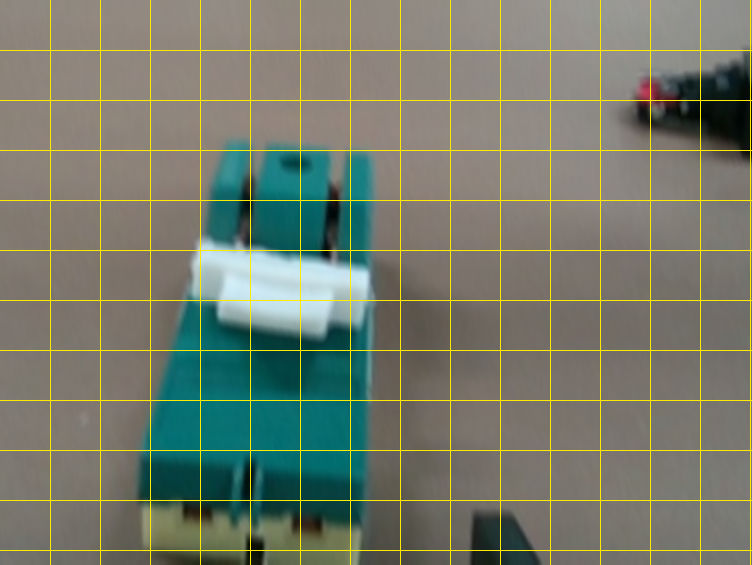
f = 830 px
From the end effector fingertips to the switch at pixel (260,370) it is 3.8 centimeters.
